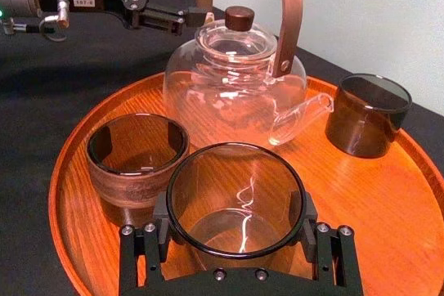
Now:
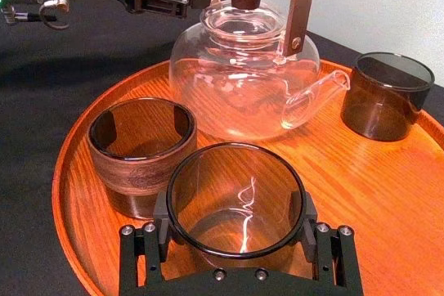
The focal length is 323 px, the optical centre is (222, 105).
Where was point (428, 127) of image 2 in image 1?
[406, 145]
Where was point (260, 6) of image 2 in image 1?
[252, 28]
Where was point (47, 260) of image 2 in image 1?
[42, 269]
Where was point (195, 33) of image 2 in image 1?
[189, 49]
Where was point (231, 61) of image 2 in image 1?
[224, 80]
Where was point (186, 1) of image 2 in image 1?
[181, 20]
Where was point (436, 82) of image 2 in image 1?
[414, 101]
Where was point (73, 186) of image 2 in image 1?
[68, 196]
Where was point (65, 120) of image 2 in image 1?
[59, 130]
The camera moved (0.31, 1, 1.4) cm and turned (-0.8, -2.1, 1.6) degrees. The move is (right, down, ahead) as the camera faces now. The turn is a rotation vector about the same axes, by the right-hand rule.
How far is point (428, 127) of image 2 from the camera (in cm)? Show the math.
Same point in image 1: (406, 145)
Lens distortion: small
Corrected for the turn = (406, 145) rotated by (0.8, 2.1, -1.6) degrees = (423, 136)
Parallax in y = 136 - 127 = 9 px, too small to triangulate
Depth by eye: about 30.3 cm
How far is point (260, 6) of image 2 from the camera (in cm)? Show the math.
Same point in image 1: (252, 28)
Lens distortion: small
Corrected for the turn = (252, 28) rotated by (0.8, 2.1, -1.6) degrees = (262, 22)
Parallax in y = 22 - 6 = 16 px
Pixels from centre = 22 - 105 = -83 px
Depth = (focal length * move down - pixels from centre * move ahead) / parallax = (323 * 1 - (-83) * 1.4) / 16 = (323 - (-116.2)) / 16 = 439.2 / 16 = 27.4 cm
